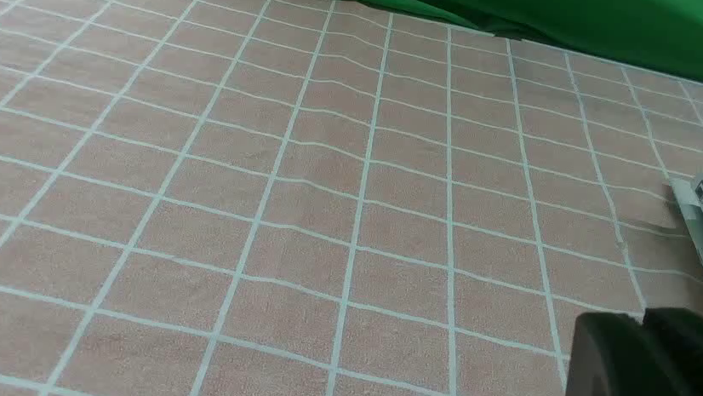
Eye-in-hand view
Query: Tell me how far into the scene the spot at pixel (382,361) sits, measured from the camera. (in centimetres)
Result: about 30.8 cm
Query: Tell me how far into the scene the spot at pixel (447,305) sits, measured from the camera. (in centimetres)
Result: about 34.3 cm
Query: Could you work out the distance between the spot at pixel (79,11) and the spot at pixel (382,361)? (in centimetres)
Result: about 32.6 cm
